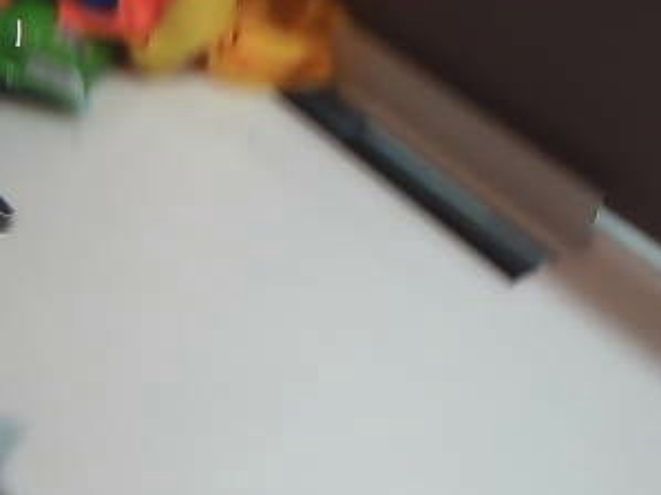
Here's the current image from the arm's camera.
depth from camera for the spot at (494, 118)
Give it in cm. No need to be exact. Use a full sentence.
The depth of the spot at (494, 118) is 97 cm.
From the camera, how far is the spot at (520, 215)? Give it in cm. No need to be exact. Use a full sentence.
Looking through the camera, the spot at (520, 215) is about 94 cm away.
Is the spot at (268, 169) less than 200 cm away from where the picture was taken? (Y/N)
Y.
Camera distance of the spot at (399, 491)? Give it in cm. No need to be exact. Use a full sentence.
The camera is separated from the spot at (399, 491) by 66 cm.
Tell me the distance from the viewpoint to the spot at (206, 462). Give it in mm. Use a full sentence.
The spot at (206, 462) lies at roughly 651 mm from the camera.
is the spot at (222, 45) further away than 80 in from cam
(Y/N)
N.
